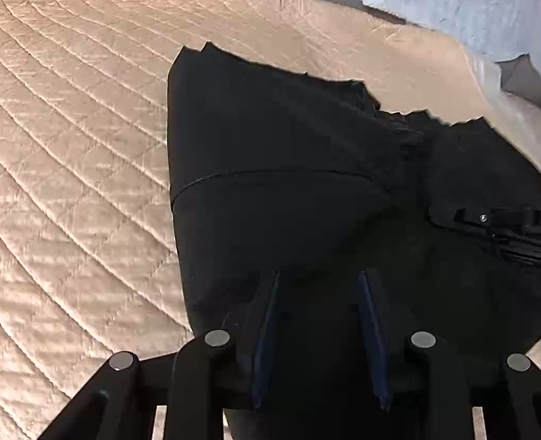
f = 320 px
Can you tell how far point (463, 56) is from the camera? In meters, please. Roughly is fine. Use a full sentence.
Seen from the camera, point (463, 56) lies at a depth of 0.49 meters.
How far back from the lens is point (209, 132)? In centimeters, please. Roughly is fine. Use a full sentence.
The camera is separated from point (209, 132) by 17 centimeters.
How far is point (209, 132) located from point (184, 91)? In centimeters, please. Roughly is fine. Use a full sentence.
The actual distance between point (209, 132) and point (184, 91) is close to 5 centimeters.
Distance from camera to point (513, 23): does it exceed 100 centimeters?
no
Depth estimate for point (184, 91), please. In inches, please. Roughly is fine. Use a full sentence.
Seen from the camera, point (184, 91) lies at a depth of 8 inches.
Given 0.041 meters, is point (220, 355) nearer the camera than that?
no
